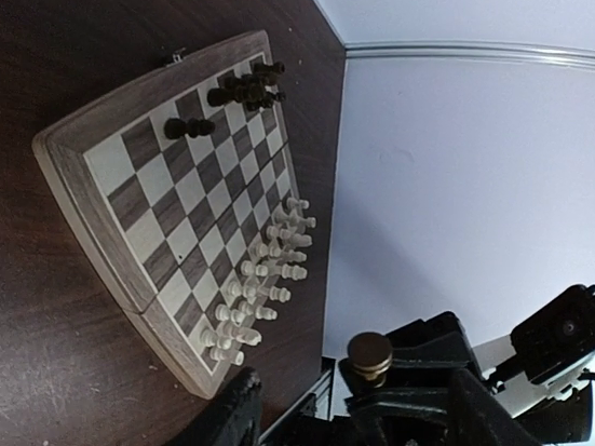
From the fingertips, the distance to the chessboard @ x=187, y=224 comes to 23.6 centimetres.
